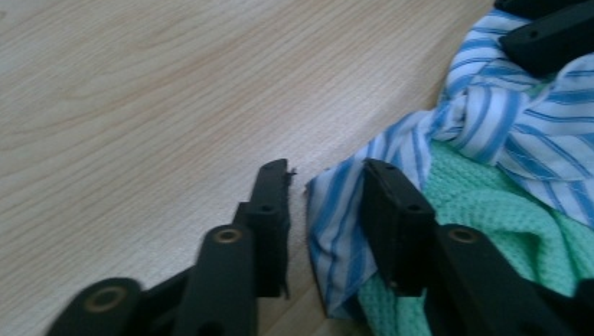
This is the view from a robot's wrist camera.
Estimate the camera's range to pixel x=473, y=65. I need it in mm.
119 mm
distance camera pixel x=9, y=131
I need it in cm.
11.3 cm
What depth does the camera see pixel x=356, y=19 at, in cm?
13.8 cm
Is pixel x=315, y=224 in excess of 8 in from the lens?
Nope
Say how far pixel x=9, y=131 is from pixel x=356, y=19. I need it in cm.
14.4 cm
